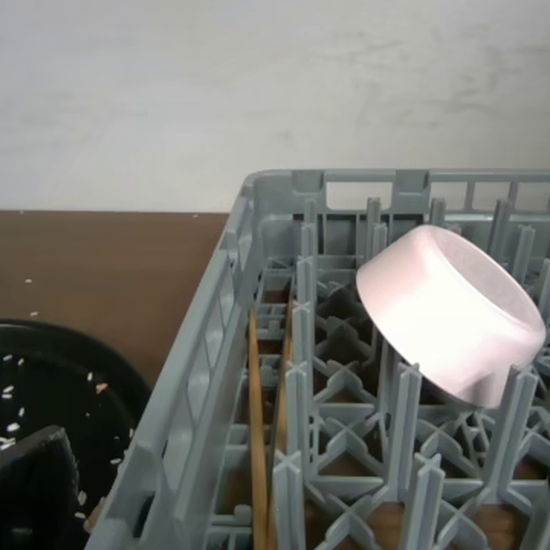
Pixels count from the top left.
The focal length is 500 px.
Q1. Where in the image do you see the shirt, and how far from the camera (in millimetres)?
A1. I can't tell, because I don't see any shirt.

Q2. Locate the bowl with one point.
A2. 451,312

